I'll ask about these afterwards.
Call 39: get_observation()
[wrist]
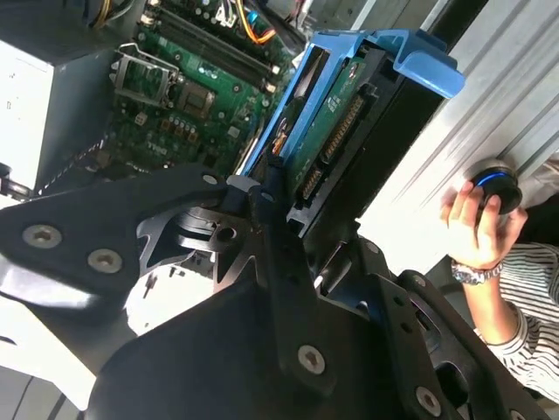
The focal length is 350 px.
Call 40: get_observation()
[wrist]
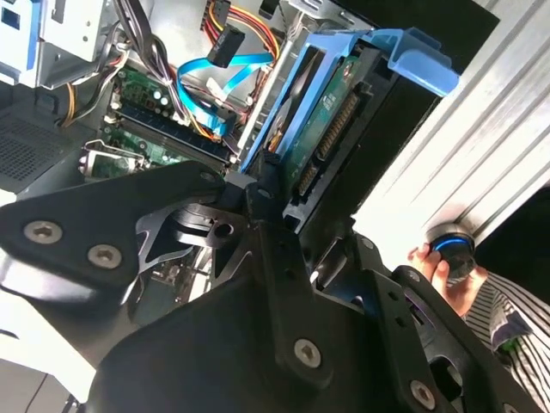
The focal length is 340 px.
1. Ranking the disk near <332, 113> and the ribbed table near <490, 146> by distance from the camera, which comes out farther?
the ribbed table
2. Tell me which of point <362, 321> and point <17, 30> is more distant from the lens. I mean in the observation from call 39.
point <17, 30>
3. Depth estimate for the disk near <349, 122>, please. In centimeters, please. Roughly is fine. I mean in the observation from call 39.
roughly 11 cm
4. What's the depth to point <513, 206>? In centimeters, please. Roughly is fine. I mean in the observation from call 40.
roughly 47 cm
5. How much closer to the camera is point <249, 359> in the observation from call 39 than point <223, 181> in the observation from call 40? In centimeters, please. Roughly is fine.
5 cm
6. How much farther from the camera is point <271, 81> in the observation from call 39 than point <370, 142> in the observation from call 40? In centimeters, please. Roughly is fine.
28 cm
